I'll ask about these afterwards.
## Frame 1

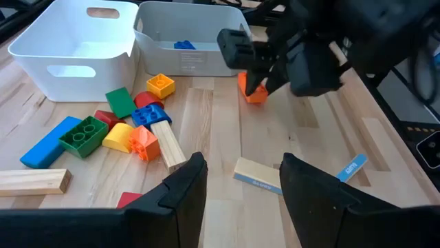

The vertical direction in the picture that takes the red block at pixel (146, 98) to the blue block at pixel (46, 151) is down.
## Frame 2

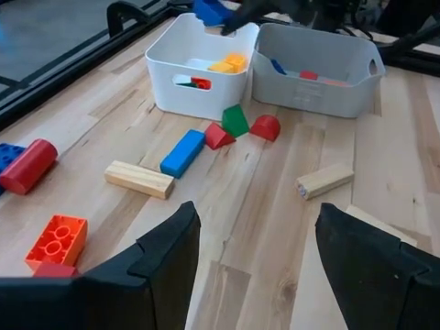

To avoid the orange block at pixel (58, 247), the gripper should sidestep right.
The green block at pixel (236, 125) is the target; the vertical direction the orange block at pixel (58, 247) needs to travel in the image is up.
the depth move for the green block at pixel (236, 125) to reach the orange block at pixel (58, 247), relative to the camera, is closer
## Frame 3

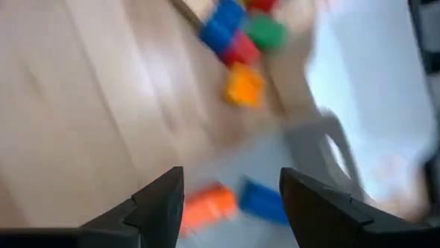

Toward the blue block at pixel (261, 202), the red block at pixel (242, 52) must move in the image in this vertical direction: down.
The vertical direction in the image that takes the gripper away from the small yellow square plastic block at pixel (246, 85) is down.
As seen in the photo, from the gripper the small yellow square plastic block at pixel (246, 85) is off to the right.
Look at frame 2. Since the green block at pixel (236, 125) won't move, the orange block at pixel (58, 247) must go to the right in the image to meet it.
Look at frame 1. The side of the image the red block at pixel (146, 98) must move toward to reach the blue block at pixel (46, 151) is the left.
